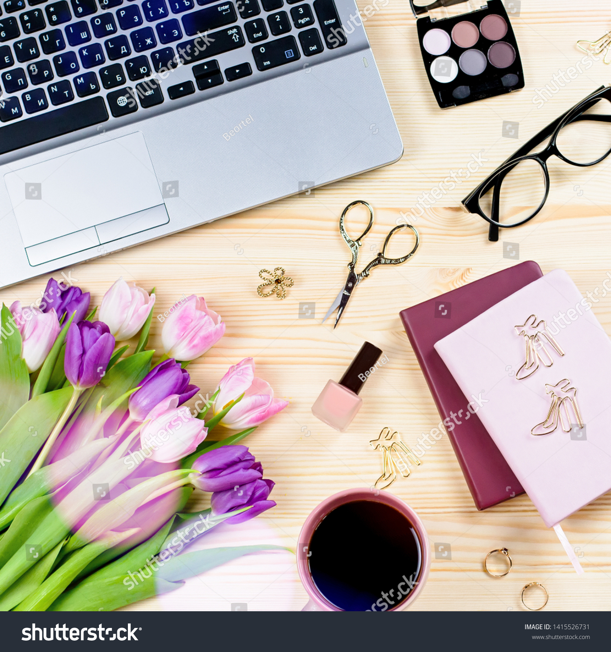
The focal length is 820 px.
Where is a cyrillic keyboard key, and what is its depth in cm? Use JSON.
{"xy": [212, 45], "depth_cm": 57.7}
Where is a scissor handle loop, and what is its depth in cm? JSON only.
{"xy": [390, 261], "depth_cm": 60.7}
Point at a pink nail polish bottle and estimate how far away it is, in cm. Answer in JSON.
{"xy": [346, 390], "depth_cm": 57.6}
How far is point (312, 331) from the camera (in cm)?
60.8
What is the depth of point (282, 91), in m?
0.584
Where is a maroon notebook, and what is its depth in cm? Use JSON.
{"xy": [449, 393], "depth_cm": 58.3}
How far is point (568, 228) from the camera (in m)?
0.611
